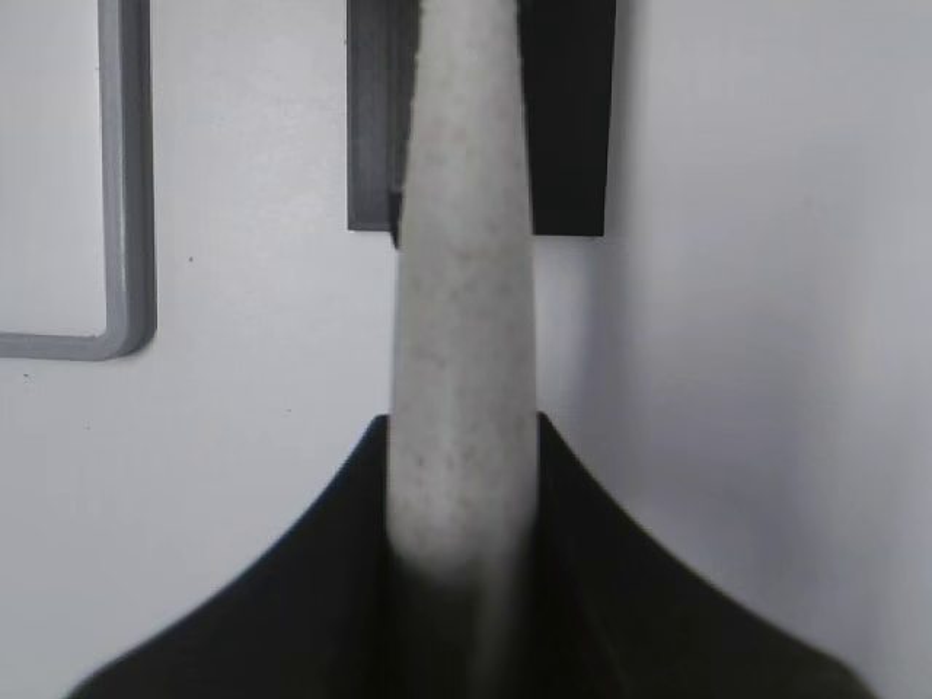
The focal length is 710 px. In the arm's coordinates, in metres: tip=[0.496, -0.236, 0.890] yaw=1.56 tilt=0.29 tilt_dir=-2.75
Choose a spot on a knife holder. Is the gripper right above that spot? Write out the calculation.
Knife holder: at (568, 131)
Going straight down, the gripper lands at: (462, 472)
Offset right in the picture ≈ 0.021 m
Offset up in the picture ≈ 0.066 m
Picture right, in the arm's axes = (cos(yaw), sin(yaw)) = (cos(1.56), sin(1.56)) = (0.011, 1.000)
Picture up, in the arm's axes = (-sin(yaw), cos(yaw)) = (-1.000, 0.011)
Move = offset right × picture right + offset up × picture up = 0.021 × (0.011, 1.000) + 0.066 × (-1.000, 0.011) = (-0.066, 0.022) m
New position = tip + move = (0.496, -0.236) + (-0.066, 0.022) = (0.430, -0.214) m
Distance to move = √((-0.066)² + 0.022²) = 0.070 m
Lined up (within 0.02 m)? 0.070 ≥ 0.02, so no
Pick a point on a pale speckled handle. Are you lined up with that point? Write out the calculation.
Pale speckled handle: at (463, 322)
Going straight down, the gripper lands at: (462, 472)
Offset right in the picture ≈ 0.004 m
Offset up in the picture ≈ 0.030 m
Picture right, in the arm's axes = (cos(yaw), sin(yaw)) = (cos(1.56), sin(1.56)) = (0.011, 1.000)
Picture up, in the arm's axes = (-sin(yaw), cos(yaw)) = (-1.000, 0.011)
Move = offset right × picture right + offset up × picture up = 0.004 × (0.011, 1.000) + 0.030 × (-1.000, 0.011) = (-0.030, 0.004) m
New position = tip + move = (0.496, -0.236) + (-0.030, 0.004) = (0.466, -0.232) m
Distance to move = √((-0.030)² + 0.004²) = 0.030 m
Lined up (within 0.02 m)? 0.030 ≥ 0.02, so no
